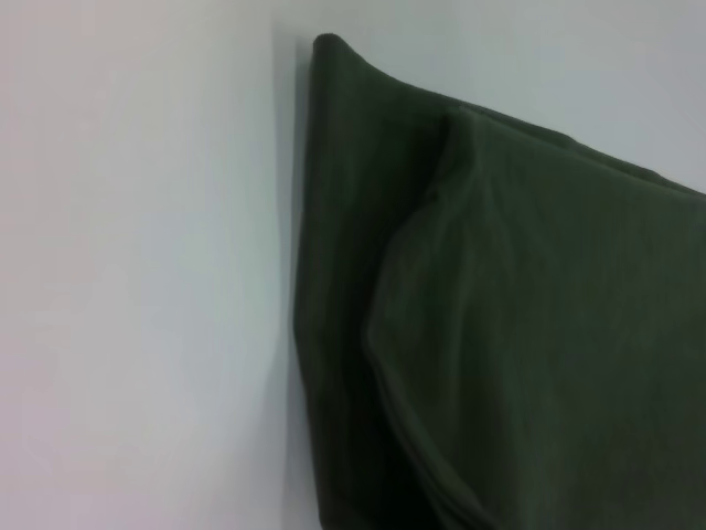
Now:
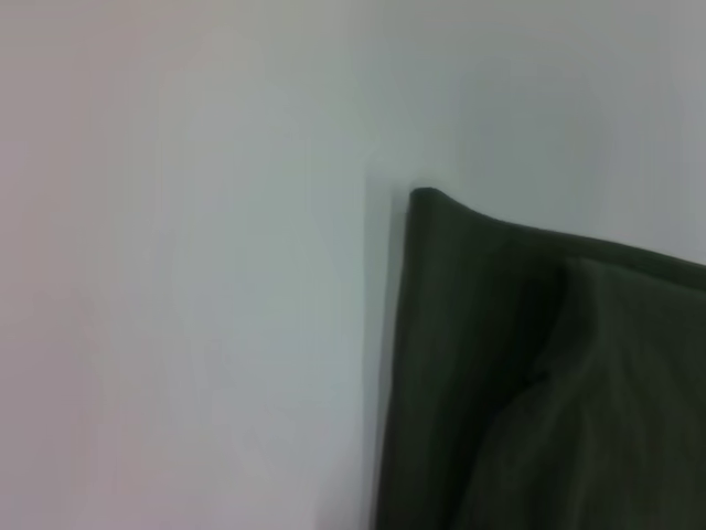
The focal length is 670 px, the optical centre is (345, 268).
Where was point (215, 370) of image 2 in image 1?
[145, 182]
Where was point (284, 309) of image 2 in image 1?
[205, 135]
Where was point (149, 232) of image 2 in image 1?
[75, 51]
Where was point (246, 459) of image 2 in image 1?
[178, 261]
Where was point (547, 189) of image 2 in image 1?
[431, 56]
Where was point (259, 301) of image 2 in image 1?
[182, 126]
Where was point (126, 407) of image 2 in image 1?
[64, 207]
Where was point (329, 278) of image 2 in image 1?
[245, 112]
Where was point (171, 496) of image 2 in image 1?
[111, 287]
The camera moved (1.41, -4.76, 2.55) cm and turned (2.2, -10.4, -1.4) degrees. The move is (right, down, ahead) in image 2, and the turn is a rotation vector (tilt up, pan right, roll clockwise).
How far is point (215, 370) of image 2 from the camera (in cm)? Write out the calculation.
Same point in image 1: (145, 182)
Lens distortion: small
With the camera's turn undone = (145, 182) rotated by (-2.2, 10.4, 1.4) degrees = (274, 207)
Parallax in y = 207 − 370 = -163 px
Pixels from centre = 207 − 268 = -61 px
Depth = (focal length × move down − pixels from centre × move ahead) ÷ parallax = (670 × (-4.76) − (-61) × 2.55) ÷ (-163) = (-3189.2 − (-155.55)) ÷ (-163) = -3033.65 ÷ (-163) = 18.6 cm
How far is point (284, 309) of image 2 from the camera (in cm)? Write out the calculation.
Same point in image 1: (205, 135)
Lens distortion: small
With the camera's turn undone = (205, 135) rotated by (-2.2, 10.4, 1.4) degrees = (332, 162)
Parallax in y = 162 − 309 = -147 px
Pixels from centre = 162 − 268 = -106 px
Depth = (focal length × move down − pixels from centre × move ahead) ÷ parallax = (670 × (-4.76) − (-106) × 2.55) ÷ (-147) = (-3189.2 − (-270.3)) ÷ (-147) = -2918.9 ÷ (-147) = 19.9 cm
